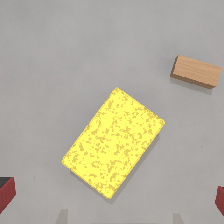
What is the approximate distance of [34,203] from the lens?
0.654 ft

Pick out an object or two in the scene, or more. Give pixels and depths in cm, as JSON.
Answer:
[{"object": "block", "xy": [195, 72], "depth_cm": 18.5}, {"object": "sponge", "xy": [113, 143], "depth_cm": 16.6}]

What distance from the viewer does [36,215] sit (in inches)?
7.81

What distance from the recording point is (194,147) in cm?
19.3

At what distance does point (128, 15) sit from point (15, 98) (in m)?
0.156

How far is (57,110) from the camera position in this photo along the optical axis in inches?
8.08

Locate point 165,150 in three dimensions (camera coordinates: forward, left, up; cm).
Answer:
(19.5, -5.7, -4.0)

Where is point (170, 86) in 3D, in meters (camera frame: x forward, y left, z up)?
(0.199, -0.063, 0.027)

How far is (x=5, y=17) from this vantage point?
0.712 feet

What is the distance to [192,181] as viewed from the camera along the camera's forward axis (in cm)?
19.1

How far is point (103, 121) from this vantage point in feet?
0.550

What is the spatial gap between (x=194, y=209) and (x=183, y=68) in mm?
145

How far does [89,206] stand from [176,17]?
227 millimetres

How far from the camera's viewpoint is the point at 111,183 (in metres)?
0.163

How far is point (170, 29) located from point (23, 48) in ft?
0.546
